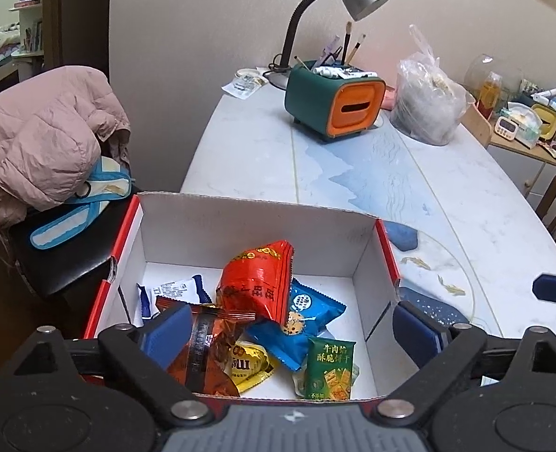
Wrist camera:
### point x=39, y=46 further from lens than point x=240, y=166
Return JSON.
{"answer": true}

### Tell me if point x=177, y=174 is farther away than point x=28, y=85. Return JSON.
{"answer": true}

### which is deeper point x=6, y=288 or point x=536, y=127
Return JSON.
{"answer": "point x=6, y=288"}

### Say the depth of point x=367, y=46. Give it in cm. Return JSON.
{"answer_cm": 103.9}

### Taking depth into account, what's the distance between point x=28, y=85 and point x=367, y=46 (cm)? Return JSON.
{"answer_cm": 105.6}

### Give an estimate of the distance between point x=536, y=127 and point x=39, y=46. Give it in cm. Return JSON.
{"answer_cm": 316.4}

